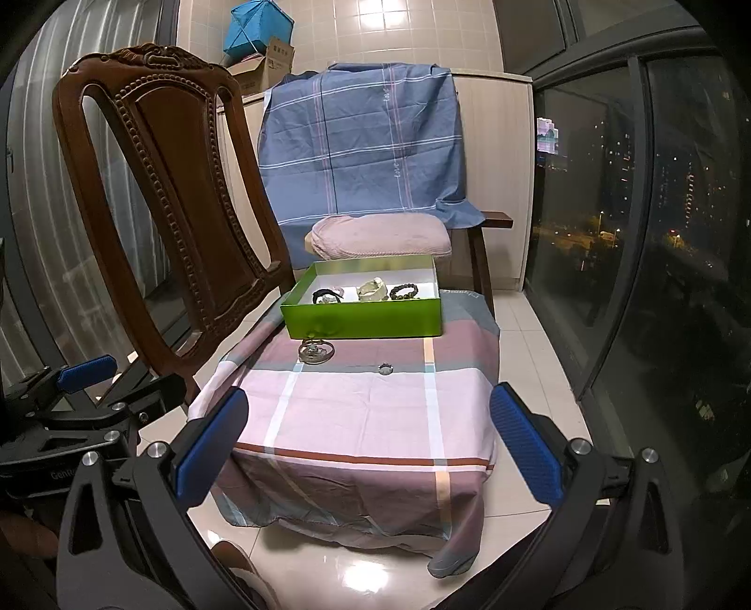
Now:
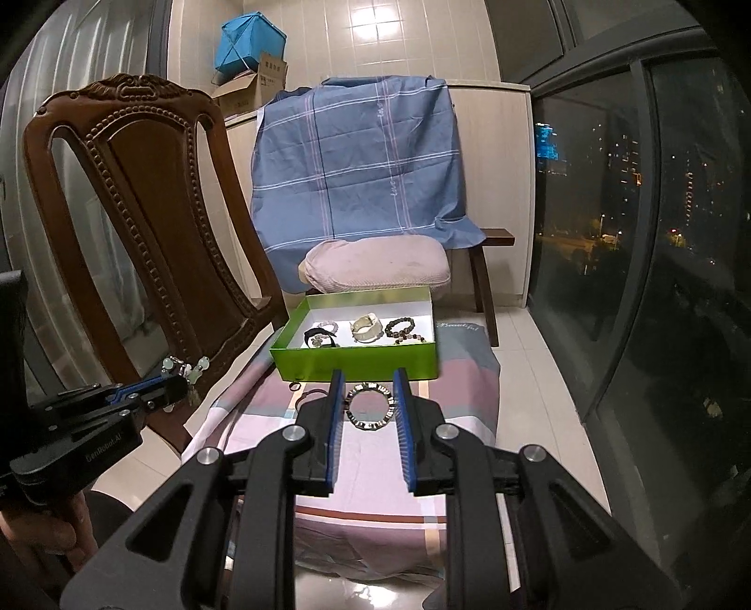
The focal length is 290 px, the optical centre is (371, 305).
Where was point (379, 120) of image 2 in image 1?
[384, 105]
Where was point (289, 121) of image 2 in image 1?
[297, 103]
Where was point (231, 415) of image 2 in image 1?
[240, 369]
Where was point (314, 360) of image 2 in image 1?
[323, 317]
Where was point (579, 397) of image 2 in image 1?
[574, 377]
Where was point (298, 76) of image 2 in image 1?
[305, 61]
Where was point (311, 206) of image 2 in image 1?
[317, 185]
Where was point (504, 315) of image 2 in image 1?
[502, 297]
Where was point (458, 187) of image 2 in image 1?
[459, 171]
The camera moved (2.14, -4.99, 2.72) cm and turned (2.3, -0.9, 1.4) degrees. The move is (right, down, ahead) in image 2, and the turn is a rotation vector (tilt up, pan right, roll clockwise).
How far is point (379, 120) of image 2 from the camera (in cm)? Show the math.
Same point in image 1: (384, 105)
Lens distortion: too large to triangulate
Depth by eye ≈ 104.9 cm
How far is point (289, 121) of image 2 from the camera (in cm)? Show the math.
Same point in image 1: (297, 103)
Lens distortion: too large to triangulate
Depth by eye ≈ 108.1 cm
